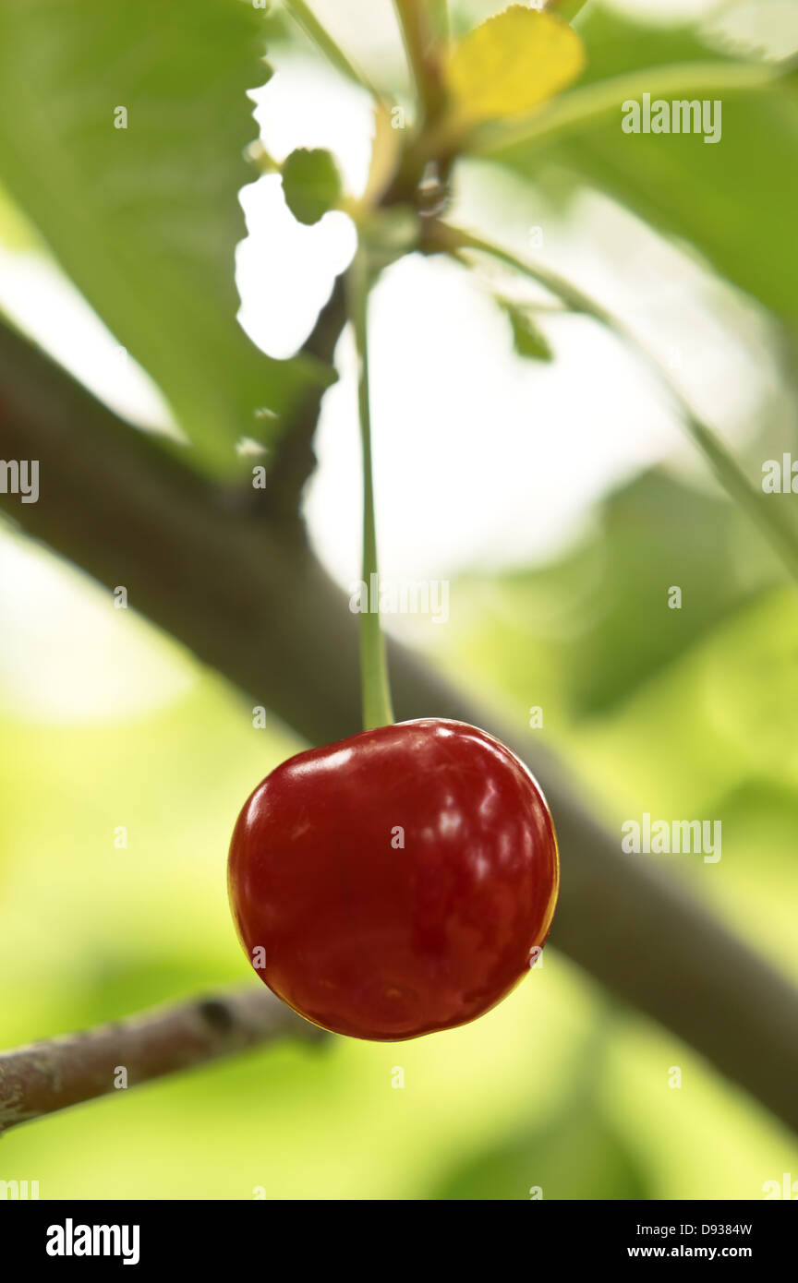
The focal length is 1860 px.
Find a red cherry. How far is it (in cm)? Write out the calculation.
Position in the image: (395, 878)
Edges: (249, 954), (544, 801)
Apparent size = √((544 − 249)² + (954 − 801)²) = 332 px
True size ≈ 2.2 cm
Depth = focal length × true size / apparent size = 1860 × 2.2 / 332 = 12.3 cm
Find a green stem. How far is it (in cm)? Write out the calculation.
Position in the image: (369, 538)
Edges: (358, 253), (373, 726)
Apparent size = √((373 − 358)² + (726 − 253)²) = 473 px
True size ≈ 3.2 cm
Depth = focal length × true size / apparent size = 1860 × 3.2 / 473 = 12.6 cm
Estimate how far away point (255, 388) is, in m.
0.143
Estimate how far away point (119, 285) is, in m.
0.139
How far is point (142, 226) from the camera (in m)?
0.138
